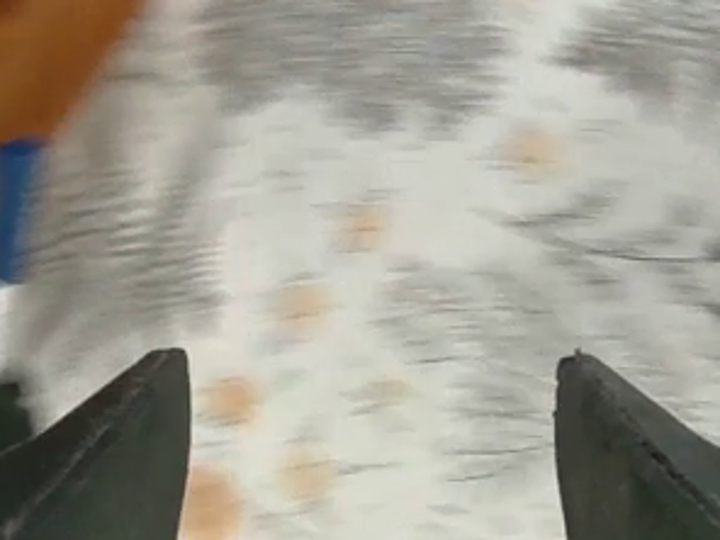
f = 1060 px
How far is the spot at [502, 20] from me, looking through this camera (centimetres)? About 33.8 cm.
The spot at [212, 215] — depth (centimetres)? The depth is 37.9 cm.
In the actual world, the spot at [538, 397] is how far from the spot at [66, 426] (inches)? Roughly 9.1 in in a straight line.
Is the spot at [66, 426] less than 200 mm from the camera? yes
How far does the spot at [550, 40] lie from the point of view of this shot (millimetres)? That's 331 mm.
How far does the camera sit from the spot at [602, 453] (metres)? It's roughly 0.116 m from the lens.
